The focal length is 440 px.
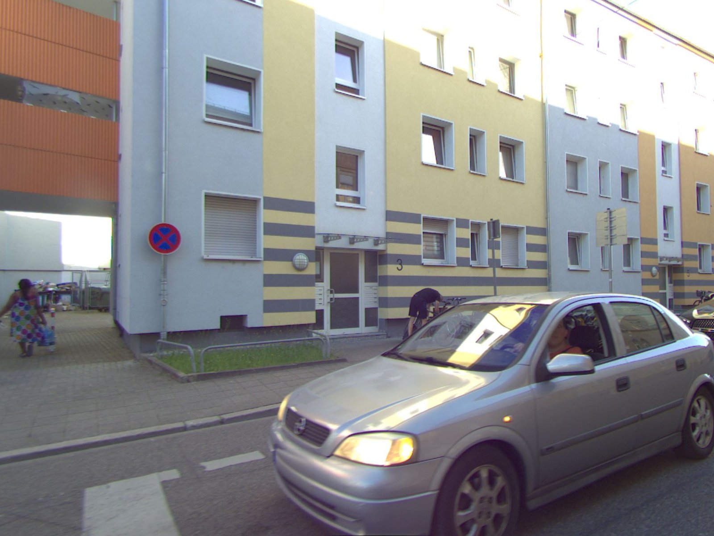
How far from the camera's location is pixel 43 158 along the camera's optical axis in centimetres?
1161

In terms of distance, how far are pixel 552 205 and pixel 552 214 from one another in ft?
1.00

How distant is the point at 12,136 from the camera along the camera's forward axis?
11231mm

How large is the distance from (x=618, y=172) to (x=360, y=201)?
13395 mm

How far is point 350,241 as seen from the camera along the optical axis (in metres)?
11.2

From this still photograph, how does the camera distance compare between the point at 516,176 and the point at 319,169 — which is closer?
the point at 319,169

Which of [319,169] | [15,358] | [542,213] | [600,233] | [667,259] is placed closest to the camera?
[15,358]

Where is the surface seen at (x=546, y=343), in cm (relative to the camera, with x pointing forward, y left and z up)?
(337, -149, -57)

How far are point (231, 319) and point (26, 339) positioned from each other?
397 cm

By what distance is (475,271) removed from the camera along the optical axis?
13329 mm

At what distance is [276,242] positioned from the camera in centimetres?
1008

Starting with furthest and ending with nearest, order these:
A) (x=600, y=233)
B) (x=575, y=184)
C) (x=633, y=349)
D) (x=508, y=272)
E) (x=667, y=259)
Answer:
(x=667, y=259) → (x=575, y=184) → (x=508, y=272) → (x=600, y=233) → (x=633, y=349)

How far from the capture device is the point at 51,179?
38.4 ft

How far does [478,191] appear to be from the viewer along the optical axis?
13465mm

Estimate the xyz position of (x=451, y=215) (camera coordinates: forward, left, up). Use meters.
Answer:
(12.86, -2.82, 1.49)

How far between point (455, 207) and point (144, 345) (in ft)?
28.8

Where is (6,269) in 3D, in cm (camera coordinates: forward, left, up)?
(2838, 2156, -8)

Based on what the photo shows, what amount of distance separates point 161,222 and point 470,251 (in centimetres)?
910

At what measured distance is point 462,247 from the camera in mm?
13055

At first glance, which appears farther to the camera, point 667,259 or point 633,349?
point 667,259

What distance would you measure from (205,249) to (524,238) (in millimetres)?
10167

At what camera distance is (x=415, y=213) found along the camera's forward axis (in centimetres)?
1213

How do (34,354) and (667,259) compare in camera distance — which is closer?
(34,354)
